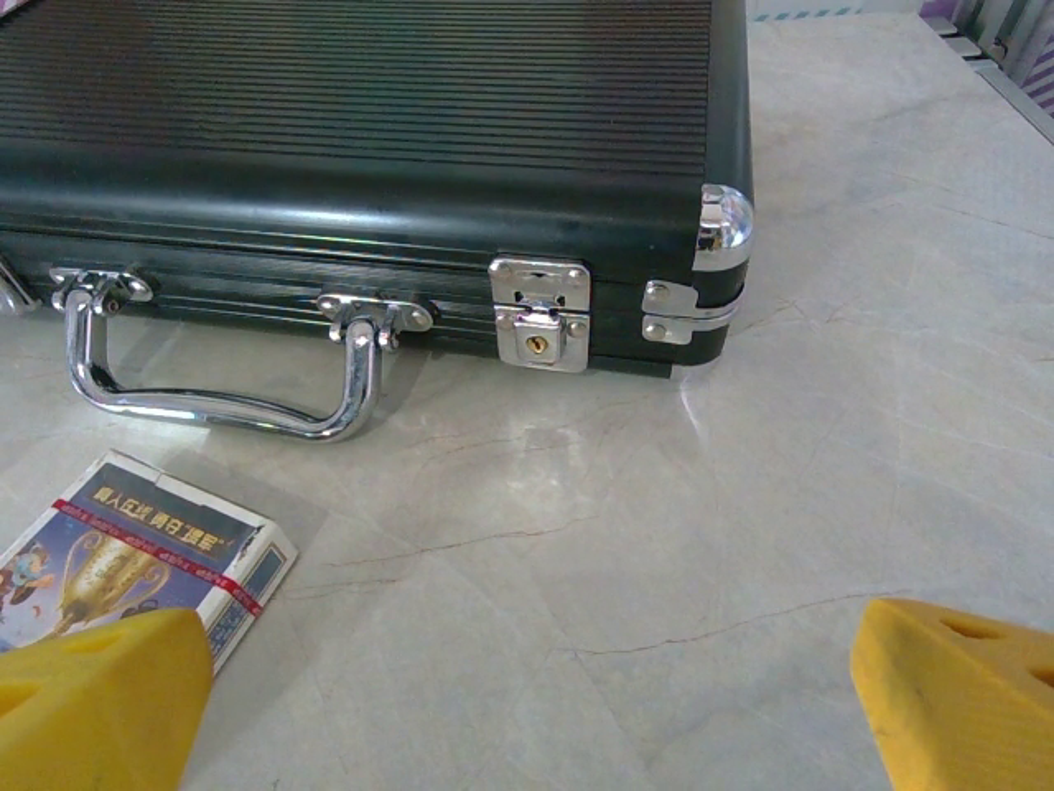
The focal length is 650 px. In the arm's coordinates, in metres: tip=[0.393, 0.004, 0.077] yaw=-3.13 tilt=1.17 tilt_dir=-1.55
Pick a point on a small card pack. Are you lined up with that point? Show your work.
Small card pack: pixel (149, 552)
Where the gripper would land if it went straight down: (541, 750)
Gap right in the picture ~ -0.095 m
Gap up in the picture ~ 0.040 m
Picture right, in the arm's axes = (cos(yaw), sin(yaw)) = (cos(-3.13), sin(-3.13)) = (-1.000, -0.012)
Picture up, in the arm's axes = (-sin(yaw), cos(yaw)) = (0.012, -1.000)
Move = gap right * picture right + gap up * picture up = -0.095 * (-1.000, -0.012) + 0.040 * (0.012, -1.000) = (0.095, -0.039) m
Target = tip + move = (0.393, 0.004) + (0.095, -0.039) = (0.488, -0.035) m
Distance to move = sqrt(0.095**2 + (-0.039)**2) = 0.103 m
Lined up (within 0.02 m)? 0.103 >= 0.02, so no
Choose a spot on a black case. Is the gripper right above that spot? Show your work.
Black case: pixel (379, 132)
Where the gripper would land if it went straight down: (541, 750)
Gap right in the picture ~ -0.040 m
Gap up in the picture ~ 0.141 m
Picture right, in the arm's axes = (cos(yaw), sin(yaw)) = (cos(-3.13), sin(-3.13)) = (-1.000, -0.012)
Picture up, in the arm's axes = (-sin(yaw), cos(yaw)) = (0.012, -1.000)
Move = gap right * picture right + gap up * picture up = -0.040 * (-1.000, -0.012) + 0.141 * (0.012, -1.000) = (0.042, -0.141) m
Target = tip + move = (0.393, 0.004) + (0.042, -0.141) = (0.435, -0.137) m
Distance to move = sqrt(0.042**2 + (-0.141)**2) = 0.147 m
Lined up (within 0.02 m)? 0.147 >= 0.02, so no
